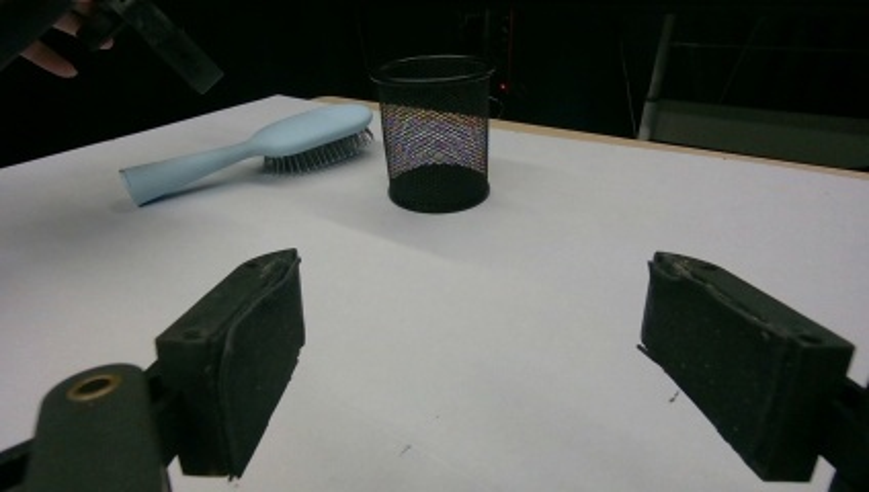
**If a scanner swept across the photo starting from its right edge, which would it reach first, the cup at pixel (435,132) or the brush at pixel (255,140)? Format: JSON**
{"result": "the cup"}

**If the cup at pixel (435,132) and the brush at pixel (255,140) exchange spots in this image, where does the brush at pixel (255,140) sit relative to the cup at pixel (435,132), left or right? Format: JSON**
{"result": "right"}

